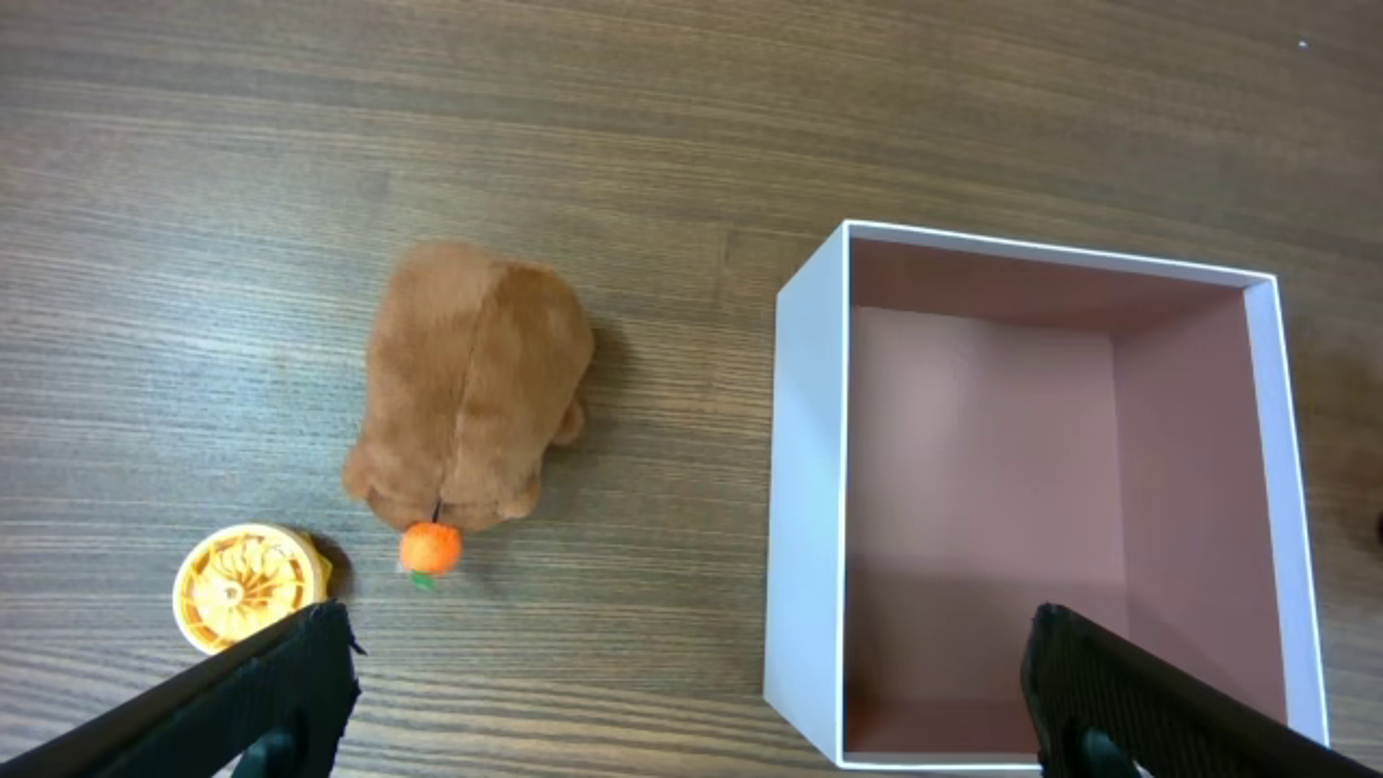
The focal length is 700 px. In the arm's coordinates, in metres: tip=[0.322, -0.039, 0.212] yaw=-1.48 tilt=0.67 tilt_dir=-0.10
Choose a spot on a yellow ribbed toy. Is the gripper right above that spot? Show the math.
Yellow ribbed toy: pixel (251, 573)
Going straight down, the gripper lands at: (614, 566)
Error right in the image ~ -0.139 m
Error up in the image ~ -0.002 m
Image right, in the arm's axes = (cos(yaw), sin(yaw)) = (cos(-1.48), sin(-1.48)) = (0.091, -0.996)
Image up, in the arm's axes = (-sin(yaw), cos(yaw)) = (0.996, 0.091)
Move = error right * image right + error up * image up = -0.139 * (0.091, -0.996) + (-0.002) * (0.996, 0.091) = (-0.015, 0.138) m
Target = tip + move = (0.322, -0.039) + (-0.015, 0.138) = (0.307, 0.099) m
Length of the move = sqrt((-0.015)**2 + 0.138**2) = 0.139 m
Lined up (within 0.02 m)? 0.139 >= 0.02, so no
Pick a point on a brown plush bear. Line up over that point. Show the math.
Brown plush bear: pixel (482, 342)
Going straight down, the gripper lands at: (614, 566)
Error right in the image ~ -0.050 m
Error up in the image ~ 0.076 m
Image right, in the arm's axes = (cos(yaw), sin(yaw)) = (cos(-1.48), sin(-1.48)) = (0.091, -0.996)
Image up, in the arm's axes = (-sin(yaw), cos(yaw)) = (0.996, 0.091)
Move = error right * image right + error up * image up = -0.050 * (0.091, -0.996) + 0.076 * (0.996, 0.091) = (0.071, 0.057) m
Target = tip + move = (0.322, -0.039) + (0.071, 0.057) = (0.393, 0.018) m
Length of the move = sqrt(0.071**2 + 0.057**2) = 0.091 m
Lined up to begin with (within 0.02 m)? 0.091 >= 0.02, so no
